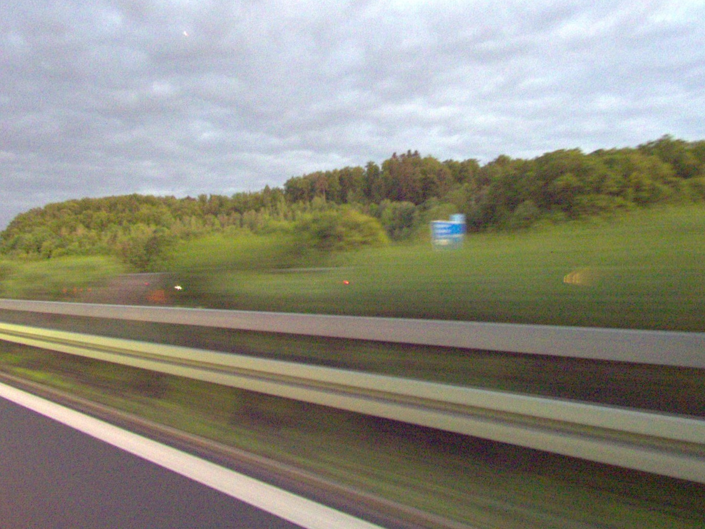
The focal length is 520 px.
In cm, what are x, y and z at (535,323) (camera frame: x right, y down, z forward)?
(121, 38, 352)

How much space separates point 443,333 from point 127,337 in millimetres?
6323

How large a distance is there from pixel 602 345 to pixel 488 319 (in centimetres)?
90

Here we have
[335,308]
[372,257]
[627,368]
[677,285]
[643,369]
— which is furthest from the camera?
[372,257]

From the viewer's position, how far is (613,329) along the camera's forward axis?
3.16m

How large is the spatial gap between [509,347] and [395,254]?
1746 mm

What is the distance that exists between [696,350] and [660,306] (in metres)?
0.34

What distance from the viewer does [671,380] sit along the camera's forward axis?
343cm

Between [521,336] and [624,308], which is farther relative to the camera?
[521,336]

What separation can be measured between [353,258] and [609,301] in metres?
3.00

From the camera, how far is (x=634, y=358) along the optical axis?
3.07 metres

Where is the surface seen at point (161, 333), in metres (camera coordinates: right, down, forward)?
(-3.14, 1.10, 8.23)

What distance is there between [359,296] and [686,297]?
8.00ft

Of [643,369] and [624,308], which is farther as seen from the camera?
[643,369]

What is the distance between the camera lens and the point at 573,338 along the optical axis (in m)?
3.25

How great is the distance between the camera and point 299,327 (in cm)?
470

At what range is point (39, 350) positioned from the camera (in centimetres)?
955

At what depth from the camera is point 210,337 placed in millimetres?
7288

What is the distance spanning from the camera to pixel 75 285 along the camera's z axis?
10806mm

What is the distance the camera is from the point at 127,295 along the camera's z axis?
1101 cm

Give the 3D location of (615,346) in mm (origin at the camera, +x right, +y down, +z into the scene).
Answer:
(1520, 466, 3123)

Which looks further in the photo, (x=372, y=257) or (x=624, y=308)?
(x=372, y=257)

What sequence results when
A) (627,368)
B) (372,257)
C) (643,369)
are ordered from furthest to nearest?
(372,257)
(627,368)
(643,369)
